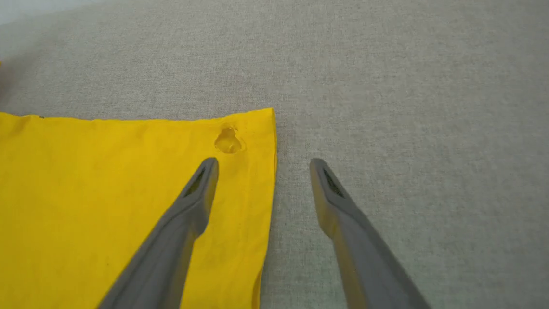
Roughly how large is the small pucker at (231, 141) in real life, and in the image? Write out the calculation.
Real span ~ 1.9 cm
Edge pixels: (218, 135), (242, 147)
Apparent span = sqrt((242 - 218)**2 + (147 - 135)**2) = 27 px
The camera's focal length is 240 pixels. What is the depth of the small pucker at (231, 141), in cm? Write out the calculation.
Distance = focal length * real span / apparent span = 240 * 1.9 / 27 = 16.9 cm
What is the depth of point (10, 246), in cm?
16.1
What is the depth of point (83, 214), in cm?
16.2
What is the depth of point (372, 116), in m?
0.163
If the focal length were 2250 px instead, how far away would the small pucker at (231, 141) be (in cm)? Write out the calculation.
Distance = focal length * real span / apparent span = 2250 * 1.9 / 27 = 158.3 cm
